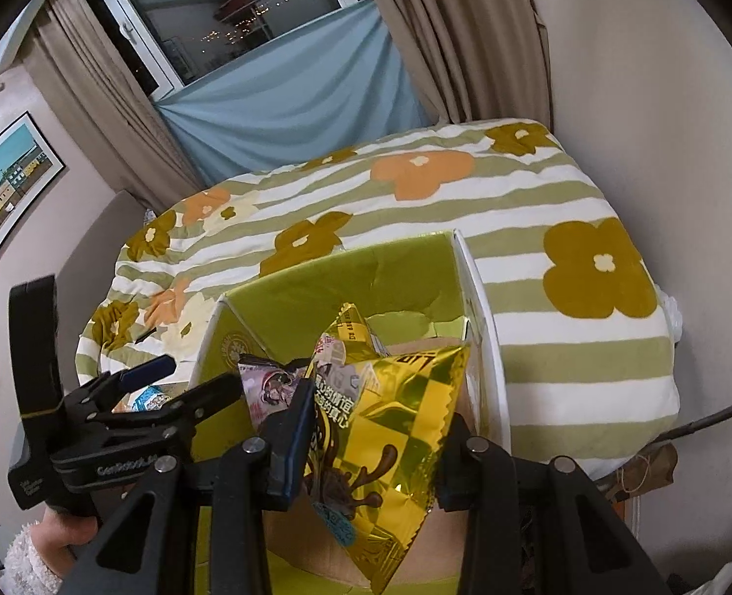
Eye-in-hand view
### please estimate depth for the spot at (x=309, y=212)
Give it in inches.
approx. 32.8 in

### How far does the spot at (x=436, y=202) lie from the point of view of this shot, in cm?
approx. 69.0 cm

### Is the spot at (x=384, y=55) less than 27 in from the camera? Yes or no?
no

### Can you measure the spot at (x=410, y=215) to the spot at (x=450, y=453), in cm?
approx. 66.5 cm

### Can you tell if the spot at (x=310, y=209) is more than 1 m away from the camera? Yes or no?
no

